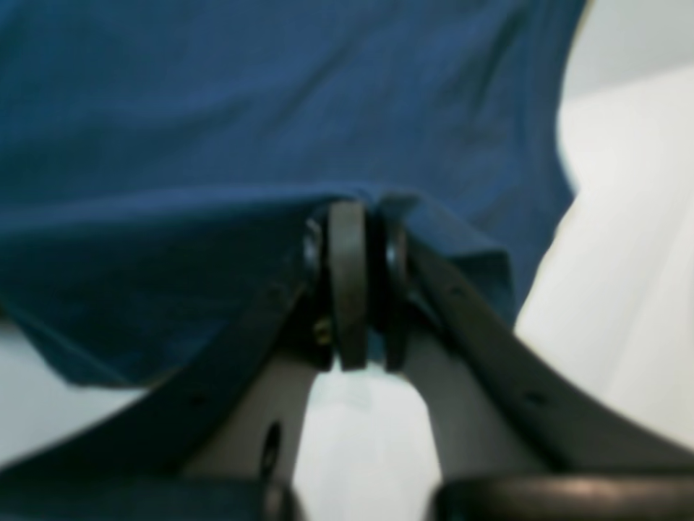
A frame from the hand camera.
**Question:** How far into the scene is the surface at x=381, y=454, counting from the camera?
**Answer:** 20.0 centimeters

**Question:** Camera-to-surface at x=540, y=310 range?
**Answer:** 21.9 centimeters

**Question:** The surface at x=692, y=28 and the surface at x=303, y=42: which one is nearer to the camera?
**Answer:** The surface at x=303, y=42

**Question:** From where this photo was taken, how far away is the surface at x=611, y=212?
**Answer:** 22.9 centimeters

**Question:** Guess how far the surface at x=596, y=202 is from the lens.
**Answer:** 22.7 centimeters

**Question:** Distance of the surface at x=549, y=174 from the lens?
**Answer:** 21.9 centimeters

